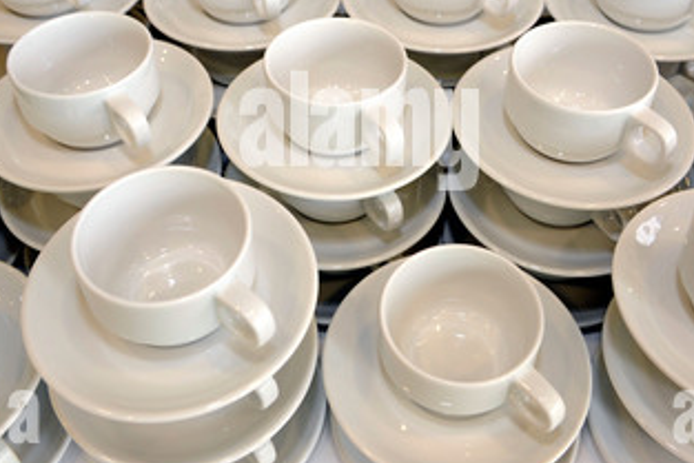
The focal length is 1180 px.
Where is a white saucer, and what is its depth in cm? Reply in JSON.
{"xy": [167, 368], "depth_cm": 56.7}
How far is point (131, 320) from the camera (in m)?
0.55
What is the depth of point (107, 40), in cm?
72.8
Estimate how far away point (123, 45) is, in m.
0.72
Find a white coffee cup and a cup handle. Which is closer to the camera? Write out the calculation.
White coffee cup: at (171, 260), depth ≈ 64.4 cm
Cup handle: at (245, 313), depth ≈ 54.3 cm
Comparison: 54.3 < 64.4
Answer: cup handle
